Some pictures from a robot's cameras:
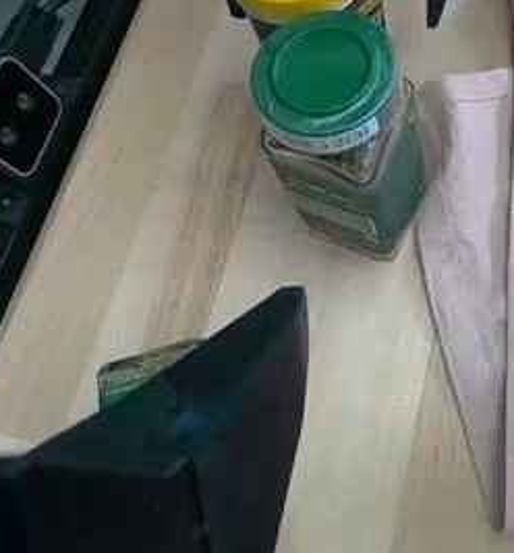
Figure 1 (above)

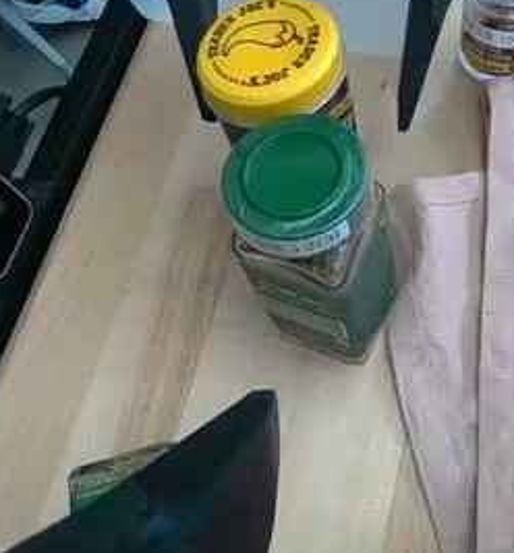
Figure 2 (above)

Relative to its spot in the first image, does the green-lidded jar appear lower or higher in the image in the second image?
lower
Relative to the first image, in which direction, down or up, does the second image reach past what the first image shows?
up
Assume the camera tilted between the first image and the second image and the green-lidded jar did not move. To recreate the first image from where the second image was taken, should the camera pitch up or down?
down
